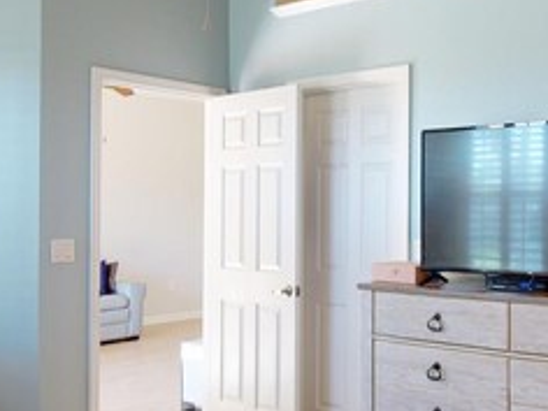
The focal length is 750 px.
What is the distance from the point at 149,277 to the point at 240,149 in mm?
5042

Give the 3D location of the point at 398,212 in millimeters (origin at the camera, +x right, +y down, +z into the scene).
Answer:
(651, 36, 3846)

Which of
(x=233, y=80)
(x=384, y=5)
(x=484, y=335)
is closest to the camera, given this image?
(x=484, y=335)

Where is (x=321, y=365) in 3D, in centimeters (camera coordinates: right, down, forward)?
(29, 91, 430)

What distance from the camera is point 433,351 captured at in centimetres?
302

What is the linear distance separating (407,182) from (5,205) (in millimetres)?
1975

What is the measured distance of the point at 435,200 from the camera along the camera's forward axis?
127 inches

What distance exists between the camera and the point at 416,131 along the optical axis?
3.72 m

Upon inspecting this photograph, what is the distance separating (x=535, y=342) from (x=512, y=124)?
902 millimetres

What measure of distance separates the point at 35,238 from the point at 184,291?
5.62 meters

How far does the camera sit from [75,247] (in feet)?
13.4

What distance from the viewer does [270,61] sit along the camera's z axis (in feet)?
14.8

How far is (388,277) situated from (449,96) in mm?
948

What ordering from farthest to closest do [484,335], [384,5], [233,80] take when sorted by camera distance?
[233,80], [384,5], [484,335]

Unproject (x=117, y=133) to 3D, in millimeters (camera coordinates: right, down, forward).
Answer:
(-1712, -817, 8998)

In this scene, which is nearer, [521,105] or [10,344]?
[521,105]

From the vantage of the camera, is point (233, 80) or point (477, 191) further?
point (233, 80)

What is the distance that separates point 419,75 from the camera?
3697mm

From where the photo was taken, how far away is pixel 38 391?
3.93 metres

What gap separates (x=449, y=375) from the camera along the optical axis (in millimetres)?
2958

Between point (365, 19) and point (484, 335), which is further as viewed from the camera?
point (365, 19)

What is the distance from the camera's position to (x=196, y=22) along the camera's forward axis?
462 centimetres

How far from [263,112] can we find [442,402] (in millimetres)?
1980
